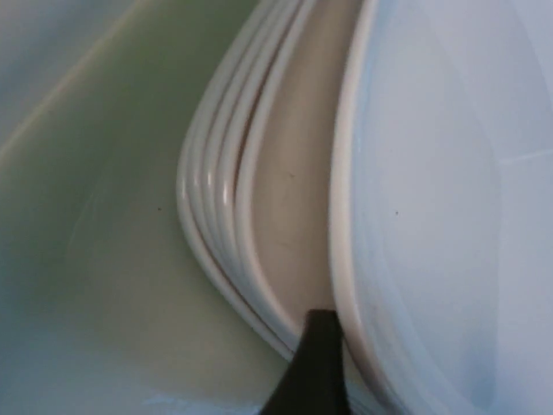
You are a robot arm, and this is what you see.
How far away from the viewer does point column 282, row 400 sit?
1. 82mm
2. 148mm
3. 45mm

1. 82mm

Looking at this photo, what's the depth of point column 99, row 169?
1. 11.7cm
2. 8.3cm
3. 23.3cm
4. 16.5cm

4. 16.5cm

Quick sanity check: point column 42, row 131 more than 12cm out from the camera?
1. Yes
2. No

1. Yes

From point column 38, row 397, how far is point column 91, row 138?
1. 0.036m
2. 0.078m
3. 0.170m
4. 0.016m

2. 0.078m

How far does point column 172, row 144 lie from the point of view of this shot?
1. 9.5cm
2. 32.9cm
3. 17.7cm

3. 17.7cm

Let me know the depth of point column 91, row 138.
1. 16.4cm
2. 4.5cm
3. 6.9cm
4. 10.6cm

1. 16.4cm

